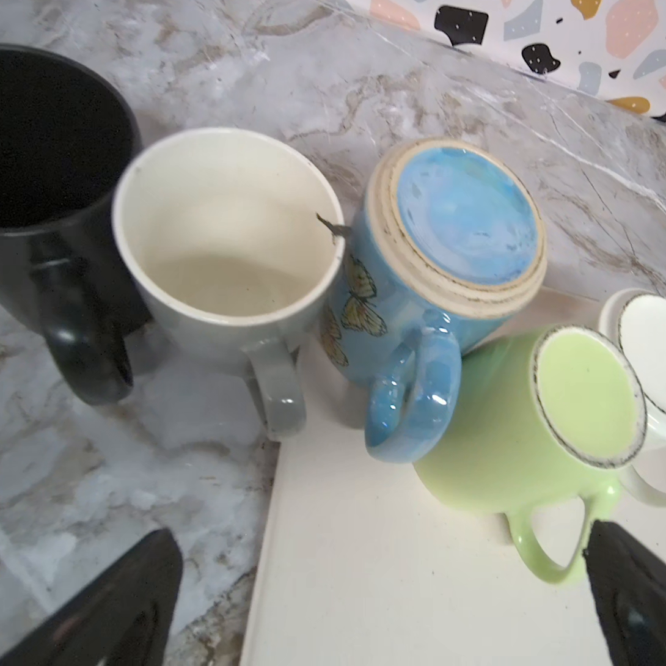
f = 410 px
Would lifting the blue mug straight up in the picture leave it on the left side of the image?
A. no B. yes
A

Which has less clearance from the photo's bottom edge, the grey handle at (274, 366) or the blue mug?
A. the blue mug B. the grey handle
B

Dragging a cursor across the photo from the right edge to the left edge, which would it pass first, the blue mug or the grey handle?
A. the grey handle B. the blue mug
B

